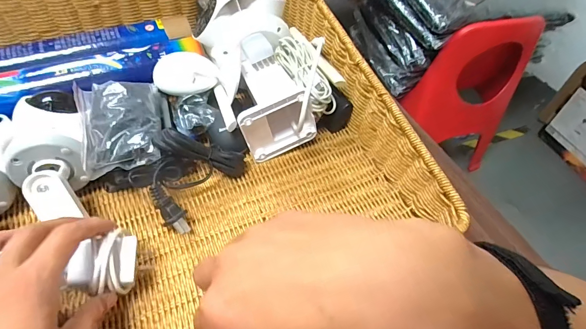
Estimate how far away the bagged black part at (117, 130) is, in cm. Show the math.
Endpoints: (95, 83), (95, 179)
Real size: about 10.1 cm
Apparent size = 179 - 83 = 96 px
Focal length: about 350 px
Depth = focal length * real size / apparent size = 350 * 10.1 / 96 = 36.8 cm
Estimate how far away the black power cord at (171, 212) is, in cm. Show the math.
Endpoints: (180, 132), (181, 233)
Real size: about 10.0 cm
Apparent size = sqrt((181 - 180)^2 + (233 - 132)^2) = 101 px
Depth = focal length * real size / apparent size = 350 * 10.0 / 101 = 34.7 cm
